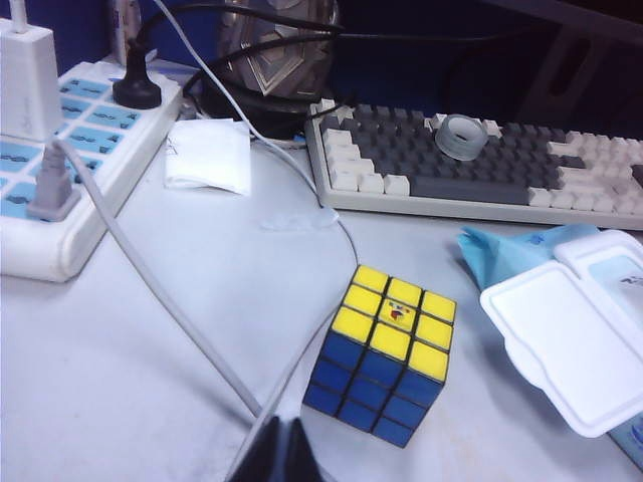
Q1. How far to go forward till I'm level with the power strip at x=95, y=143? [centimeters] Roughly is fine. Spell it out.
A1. twenty-six centimetres

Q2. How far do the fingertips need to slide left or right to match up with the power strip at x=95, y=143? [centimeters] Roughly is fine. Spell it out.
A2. sixteen centimetres left

